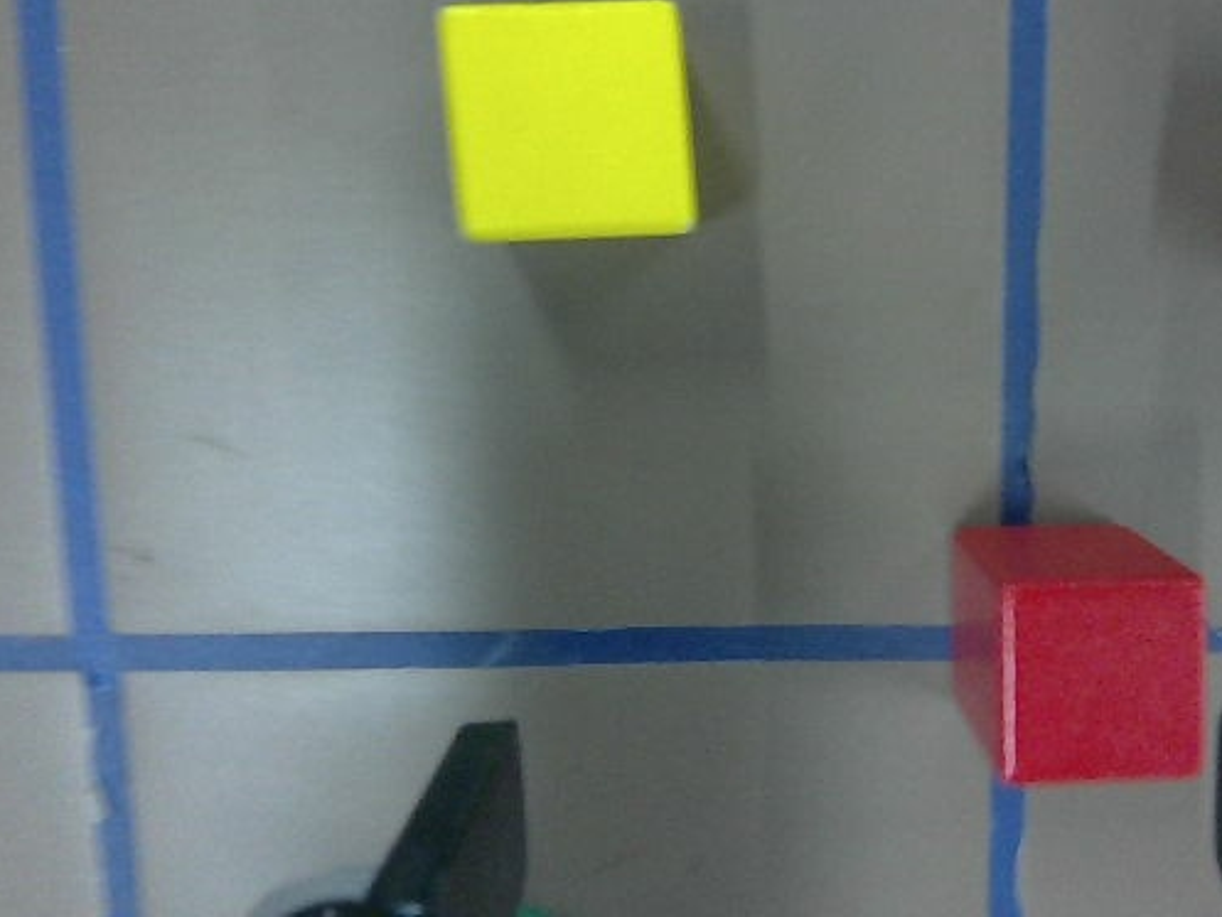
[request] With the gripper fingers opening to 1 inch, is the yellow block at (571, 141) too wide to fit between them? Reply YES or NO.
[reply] YES.
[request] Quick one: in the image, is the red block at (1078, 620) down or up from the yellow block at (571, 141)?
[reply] Down.
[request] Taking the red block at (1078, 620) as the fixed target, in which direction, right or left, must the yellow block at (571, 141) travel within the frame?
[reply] Right.
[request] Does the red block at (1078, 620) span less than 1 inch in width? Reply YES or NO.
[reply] NO.
